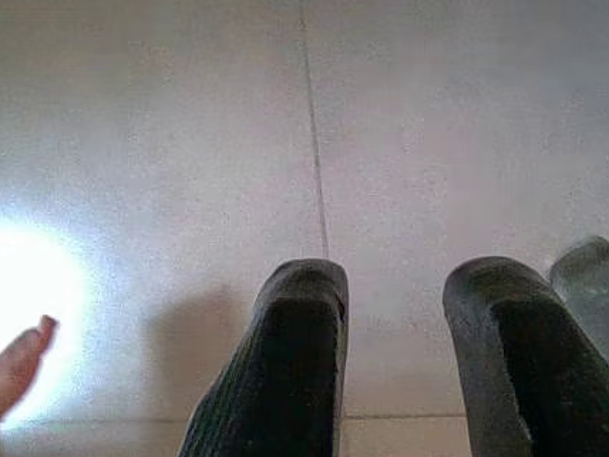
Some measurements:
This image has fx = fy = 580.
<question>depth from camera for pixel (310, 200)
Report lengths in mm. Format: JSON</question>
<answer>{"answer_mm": 606}</answer>
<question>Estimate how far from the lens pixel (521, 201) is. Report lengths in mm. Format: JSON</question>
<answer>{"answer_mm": 533}</answer>
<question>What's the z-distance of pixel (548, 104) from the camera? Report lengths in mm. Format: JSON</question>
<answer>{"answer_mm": 522}</answer>
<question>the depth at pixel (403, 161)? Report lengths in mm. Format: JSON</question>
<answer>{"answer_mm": 571}</answer>
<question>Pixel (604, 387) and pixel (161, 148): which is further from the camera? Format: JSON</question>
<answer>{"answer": "pixel (161, 148)"}</answer>
